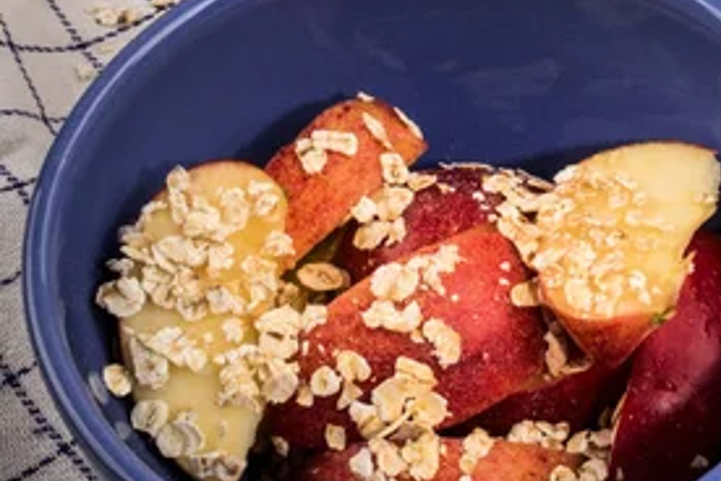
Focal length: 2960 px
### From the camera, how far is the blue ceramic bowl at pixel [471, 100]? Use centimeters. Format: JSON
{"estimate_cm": 59}

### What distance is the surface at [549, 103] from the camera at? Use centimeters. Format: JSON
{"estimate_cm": 59}

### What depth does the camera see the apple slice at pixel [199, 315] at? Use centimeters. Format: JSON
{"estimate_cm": 53}

